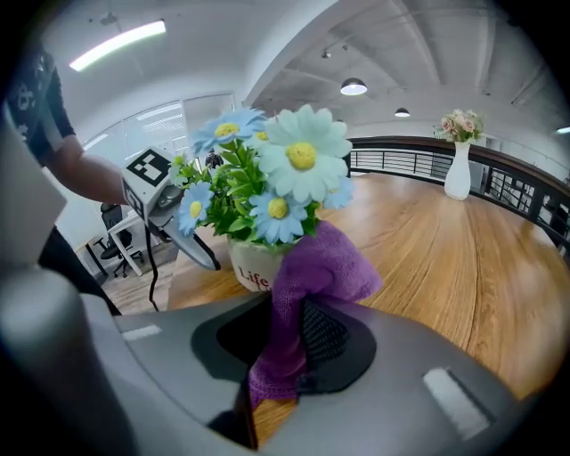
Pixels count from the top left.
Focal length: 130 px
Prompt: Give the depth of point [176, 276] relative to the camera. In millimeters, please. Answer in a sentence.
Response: Along the camera's viewing axis, point [176, 276] is 197 mm out.

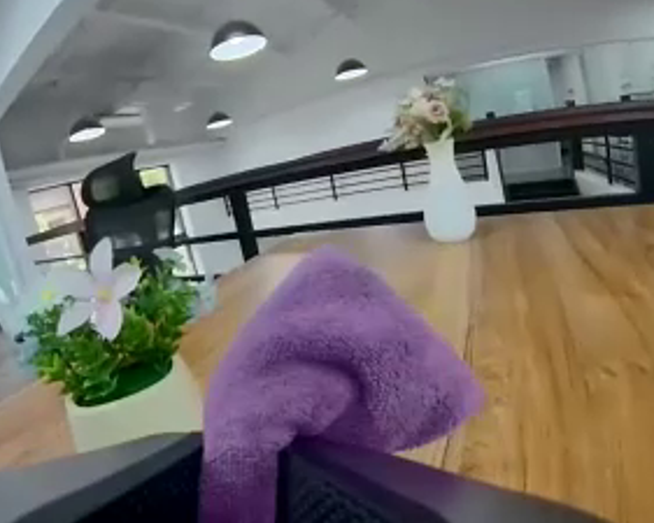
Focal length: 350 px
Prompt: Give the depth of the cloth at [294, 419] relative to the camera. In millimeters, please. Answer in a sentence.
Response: Along the camera's viewing axis, the cloth at [294, 419] is 95 mm out.

